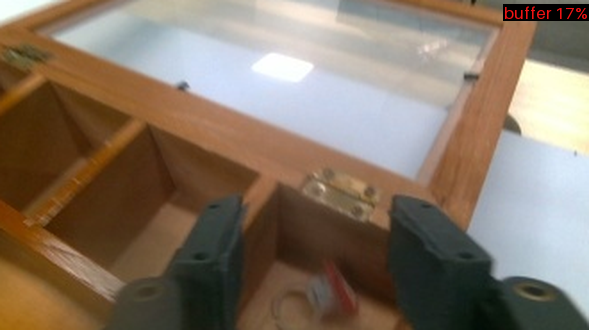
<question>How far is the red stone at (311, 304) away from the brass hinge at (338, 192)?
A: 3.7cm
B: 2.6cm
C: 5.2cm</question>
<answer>C</answer>
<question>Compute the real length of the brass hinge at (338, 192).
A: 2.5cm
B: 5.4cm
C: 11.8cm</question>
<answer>A</answer>
